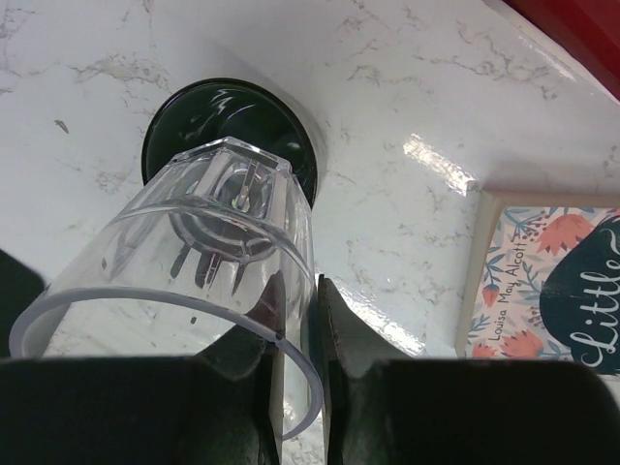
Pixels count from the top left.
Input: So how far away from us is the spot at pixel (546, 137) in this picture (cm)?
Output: I'd say 24.0 cm.
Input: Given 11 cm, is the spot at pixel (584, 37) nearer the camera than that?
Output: nope
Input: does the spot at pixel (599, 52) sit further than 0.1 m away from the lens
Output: yep
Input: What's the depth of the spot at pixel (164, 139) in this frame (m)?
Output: The spot at pixel (164, 139) sits about 0.185 m away.
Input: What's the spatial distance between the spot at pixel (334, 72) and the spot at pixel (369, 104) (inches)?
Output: Around 1.2 in.
